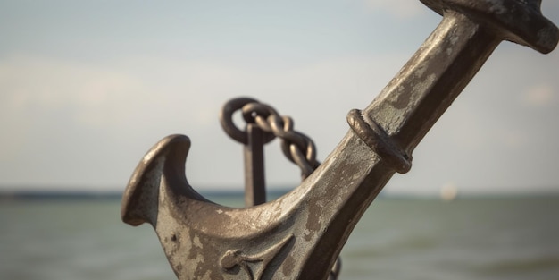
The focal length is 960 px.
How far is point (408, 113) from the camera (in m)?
1.896
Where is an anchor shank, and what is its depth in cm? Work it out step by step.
Location: (431, 79)
Endpoints: (387, 132), (479, 25)
Apparent span = sqrt((479 - 387)^2 + (132 - 25)^2) = 141 px
True span: about 27.9 cm
Depth = focal length * true span / apparent span = 960 * 27.9 / 141 = 190.0 cm
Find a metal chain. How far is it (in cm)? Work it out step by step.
Location: (273, 129)
Endpoints: (227, 103), (320, 164)
Apparent span = sqrt((320 - 227)^2 + (164 - 103)^2) = 111 px
True span: about 28.0 cm
Depth = focal length * true span / apparent span = 960 * 28.0 / 111 = 242.2 cm
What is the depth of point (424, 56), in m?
1.909
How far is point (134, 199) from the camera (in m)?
2.186
